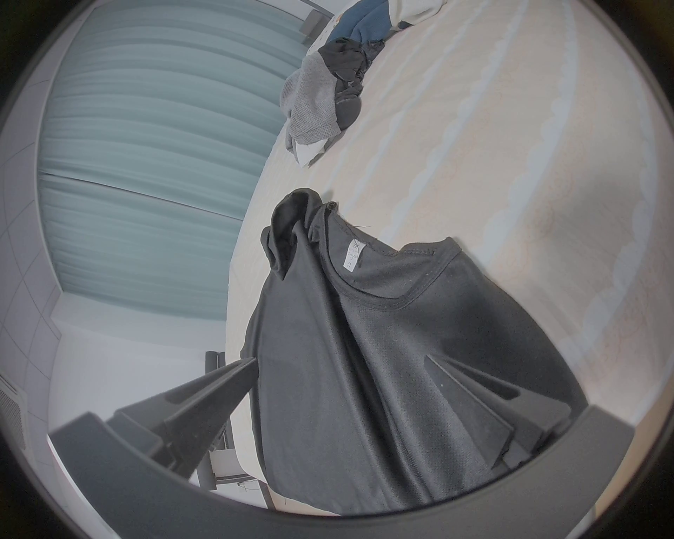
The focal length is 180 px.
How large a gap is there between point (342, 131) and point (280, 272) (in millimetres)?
269

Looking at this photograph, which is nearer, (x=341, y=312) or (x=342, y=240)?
(x=341, y=312)

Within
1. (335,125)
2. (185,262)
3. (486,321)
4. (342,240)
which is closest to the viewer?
(486,321)

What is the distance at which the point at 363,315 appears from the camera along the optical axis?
0.16 meters

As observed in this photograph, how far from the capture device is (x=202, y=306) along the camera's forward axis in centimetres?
199.9

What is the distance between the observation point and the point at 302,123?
0.24 m

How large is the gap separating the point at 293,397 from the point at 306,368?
0.210 feet

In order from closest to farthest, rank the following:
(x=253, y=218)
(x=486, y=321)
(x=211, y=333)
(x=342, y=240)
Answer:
(x=486, y=321) < (x=342, y=240) < (x=253, y=218) < (x=211, y=333)

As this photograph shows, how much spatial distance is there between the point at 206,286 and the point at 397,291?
2.31 m

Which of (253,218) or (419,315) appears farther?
(253,218)

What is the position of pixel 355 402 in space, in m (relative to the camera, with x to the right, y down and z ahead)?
(0.015, 0.109, 0.129)

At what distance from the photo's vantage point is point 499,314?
7.5 centimetres

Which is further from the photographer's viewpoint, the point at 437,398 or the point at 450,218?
the point at 450,218

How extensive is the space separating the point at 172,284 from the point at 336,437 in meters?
2.37

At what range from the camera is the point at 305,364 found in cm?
21.4

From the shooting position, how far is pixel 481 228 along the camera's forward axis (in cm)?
9.6

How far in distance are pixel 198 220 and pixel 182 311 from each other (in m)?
1.40

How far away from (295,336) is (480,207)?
0.26m

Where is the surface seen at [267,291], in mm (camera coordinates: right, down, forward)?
(-151, 45, 380)

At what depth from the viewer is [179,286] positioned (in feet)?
5.49

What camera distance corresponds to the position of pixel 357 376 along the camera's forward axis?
5.66 inches

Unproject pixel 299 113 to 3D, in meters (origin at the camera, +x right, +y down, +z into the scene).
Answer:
(-0.059, -0.250, 0.231)

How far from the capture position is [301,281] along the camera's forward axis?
0.838 feet
